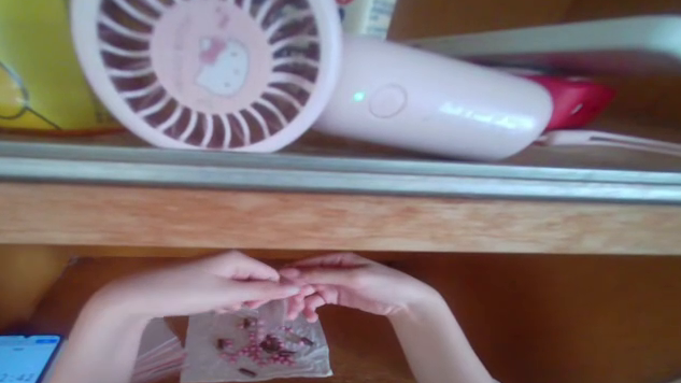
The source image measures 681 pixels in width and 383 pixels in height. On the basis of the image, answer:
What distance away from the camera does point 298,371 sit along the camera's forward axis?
331 millimetres

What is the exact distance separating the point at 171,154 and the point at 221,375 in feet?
1.143

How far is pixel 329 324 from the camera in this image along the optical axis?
0.420 metres

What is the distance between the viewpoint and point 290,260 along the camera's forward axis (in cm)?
27.2

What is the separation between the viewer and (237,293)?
207 mm

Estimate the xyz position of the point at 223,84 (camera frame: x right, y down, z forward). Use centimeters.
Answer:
(-3.0, -3.5, 9.7)

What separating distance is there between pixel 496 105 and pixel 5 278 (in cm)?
46.6

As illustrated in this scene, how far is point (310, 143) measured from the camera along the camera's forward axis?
139 mm

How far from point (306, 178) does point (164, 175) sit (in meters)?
0.037

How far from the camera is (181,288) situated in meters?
0.189

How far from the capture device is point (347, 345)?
386 mm

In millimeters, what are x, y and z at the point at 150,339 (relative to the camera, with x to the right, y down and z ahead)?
(-207, 211, 311)

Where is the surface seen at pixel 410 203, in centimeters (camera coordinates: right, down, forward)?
(1.9, 0.5, 10.3)

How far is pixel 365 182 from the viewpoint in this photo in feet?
0.327

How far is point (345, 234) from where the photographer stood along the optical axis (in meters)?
0.104
